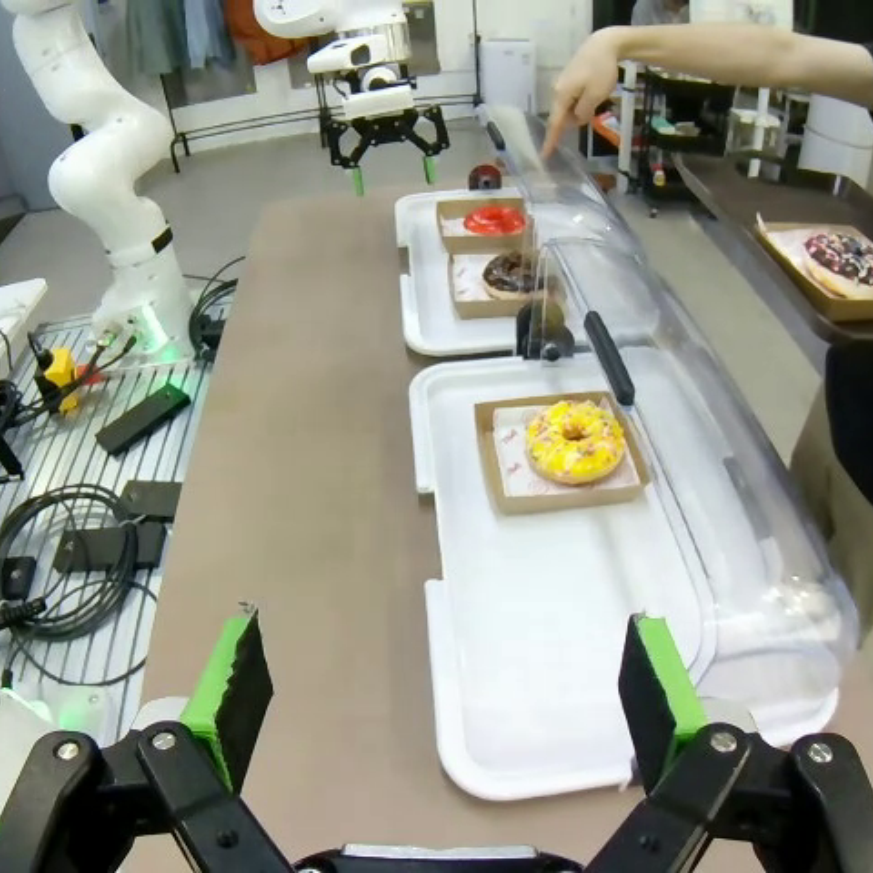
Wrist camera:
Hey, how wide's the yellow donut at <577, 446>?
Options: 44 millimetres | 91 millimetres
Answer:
91 millimetres
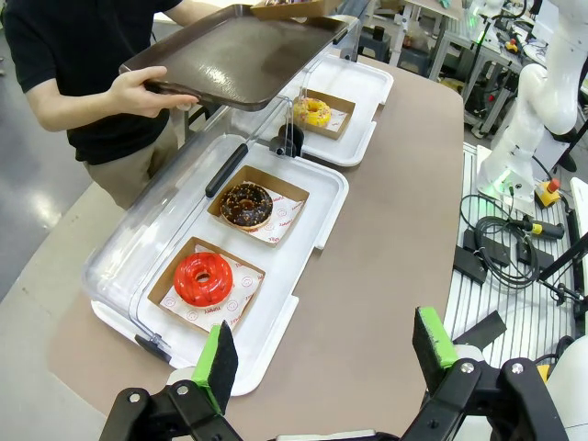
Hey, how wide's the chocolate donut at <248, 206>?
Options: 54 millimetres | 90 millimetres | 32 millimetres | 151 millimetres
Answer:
90 millimetres
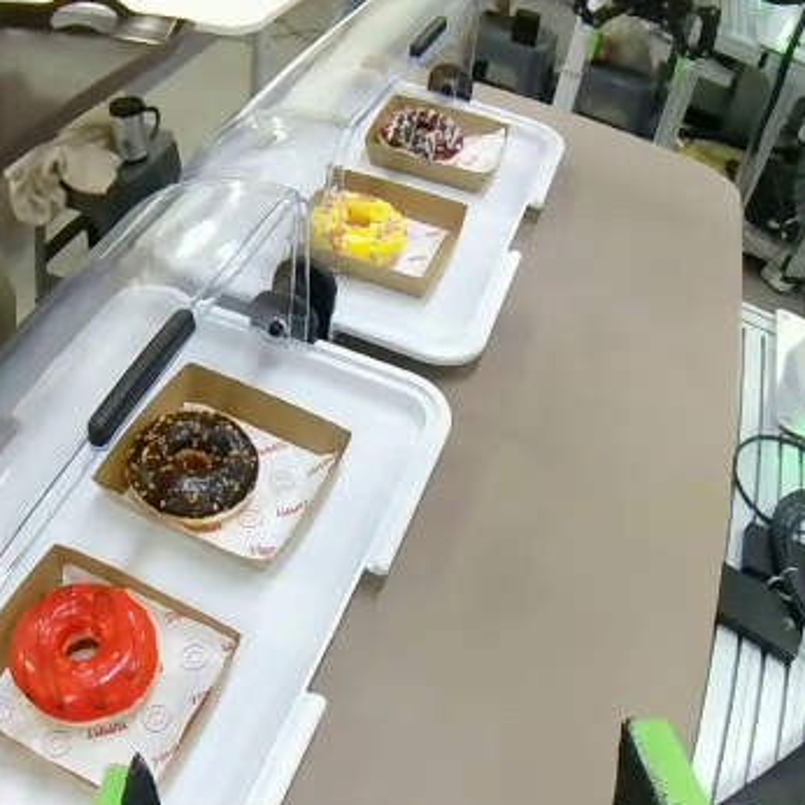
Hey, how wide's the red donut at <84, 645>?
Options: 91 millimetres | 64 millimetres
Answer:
91 millimetres
